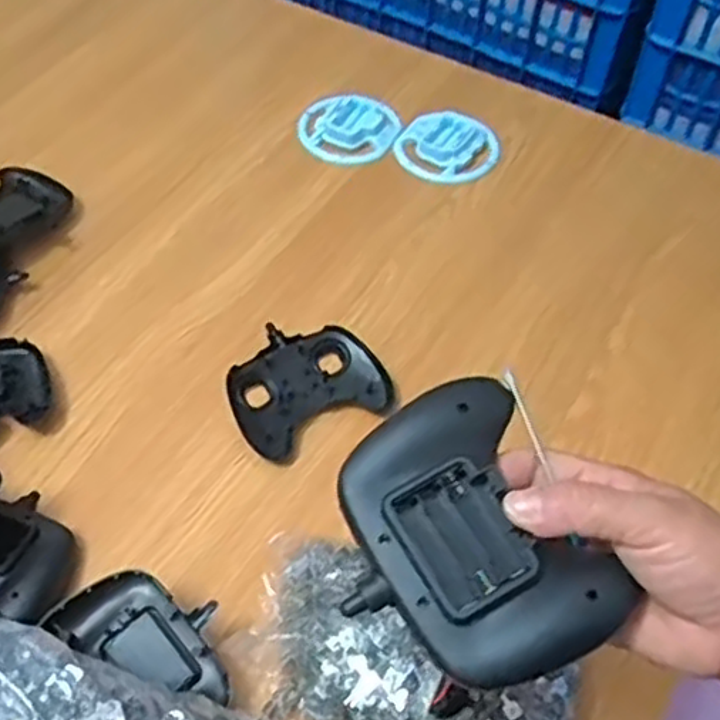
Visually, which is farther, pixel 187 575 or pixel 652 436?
pixel 652 436

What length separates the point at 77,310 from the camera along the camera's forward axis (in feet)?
2.364

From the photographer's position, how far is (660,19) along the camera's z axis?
105.5 centimetres

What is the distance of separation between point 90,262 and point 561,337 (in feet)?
1.391

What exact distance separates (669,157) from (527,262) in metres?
0.216

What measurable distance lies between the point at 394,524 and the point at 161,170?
595 mm

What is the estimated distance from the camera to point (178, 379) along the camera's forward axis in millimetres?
690

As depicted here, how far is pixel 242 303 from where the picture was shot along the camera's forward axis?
715mm

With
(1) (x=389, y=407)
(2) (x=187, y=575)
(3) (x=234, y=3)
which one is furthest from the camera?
(3) (x=234, y=3)

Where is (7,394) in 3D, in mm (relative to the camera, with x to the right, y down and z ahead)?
(-278, 28, 661)

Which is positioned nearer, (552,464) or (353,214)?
(552,464)

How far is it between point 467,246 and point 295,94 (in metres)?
0.289

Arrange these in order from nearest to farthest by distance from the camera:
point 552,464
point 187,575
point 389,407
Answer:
point 552,464, point 187,575, point 389,407

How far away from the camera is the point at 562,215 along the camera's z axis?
0.809 meters

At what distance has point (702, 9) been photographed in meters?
1.017

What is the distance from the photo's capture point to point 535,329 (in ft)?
2.371

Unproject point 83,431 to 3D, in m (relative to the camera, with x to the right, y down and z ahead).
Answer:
(-0.218, 0.057, 0.661)

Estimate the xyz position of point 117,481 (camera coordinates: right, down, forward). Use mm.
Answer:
(-186, 93, 640)

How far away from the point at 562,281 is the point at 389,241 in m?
0.155

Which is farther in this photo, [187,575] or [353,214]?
[353,214]

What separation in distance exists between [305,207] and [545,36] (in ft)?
1.950

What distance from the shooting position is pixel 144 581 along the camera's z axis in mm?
541

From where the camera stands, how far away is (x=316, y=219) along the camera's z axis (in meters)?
0.746
